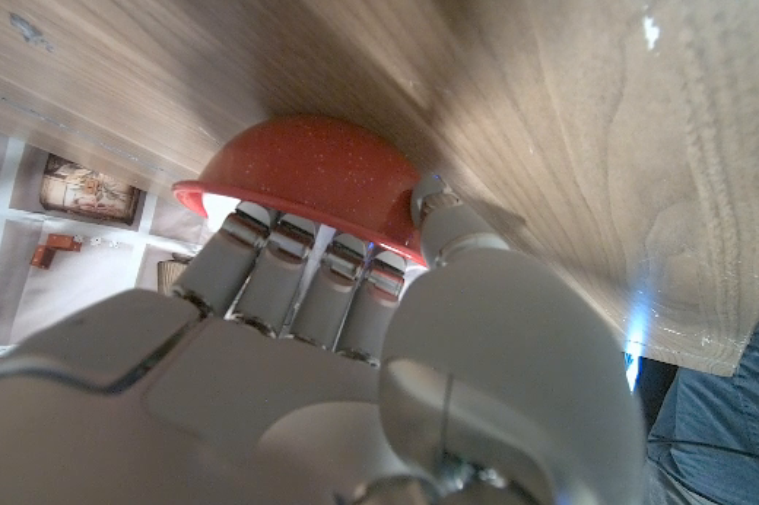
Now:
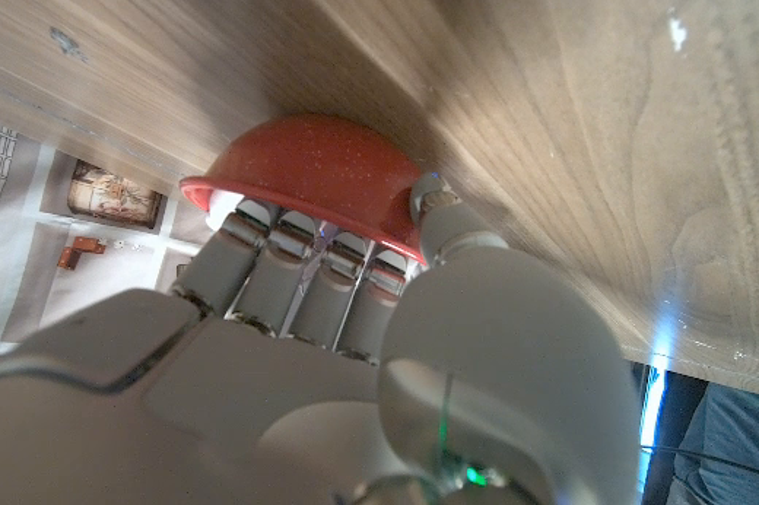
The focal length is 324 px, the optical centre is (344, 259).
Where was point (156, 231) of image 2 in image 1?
[135, 227]
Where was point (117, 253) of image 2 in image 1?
[94, 250]
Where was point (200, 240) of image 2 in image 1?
[182, 236]
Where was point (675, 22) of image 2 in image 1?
[648, 20]
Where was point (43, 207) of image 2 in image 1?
[12, 204]
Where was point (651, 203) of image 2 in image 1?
[626, 198]
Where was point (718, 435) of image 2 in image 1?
[689, 416]
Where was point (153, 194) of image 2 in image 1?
[132, 190]
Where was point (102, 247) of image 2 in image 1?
[78, 244]
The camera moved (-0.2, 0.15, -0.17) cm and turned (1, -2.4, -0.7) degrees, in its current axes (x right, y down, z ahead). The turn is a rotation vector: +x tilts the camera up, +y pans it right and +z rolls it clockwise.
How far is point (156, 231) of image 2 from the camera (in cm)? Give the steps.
Match in image 1: (135, 227)
Lens distortion: small
Without the rotation = (135, 227) rotated by (-1, 2.4, 0.7) degrees = (154, 231)
Disparity in x = 154 - 156 = -2 px, too small to triangulate
Depth by eye: about 62.2 cm
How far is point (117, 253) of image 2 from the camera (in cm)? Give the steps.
Match in image 1: (94, 250)
Lens distortion: small
Without the rotation = (94, 250) rotated by (-1, 2.4, 0.7) degrees = (115, 253)
Disparity in x = 115 - 117 = -2 px, too small to triangulate
Depth by eye: about 58.8 cm
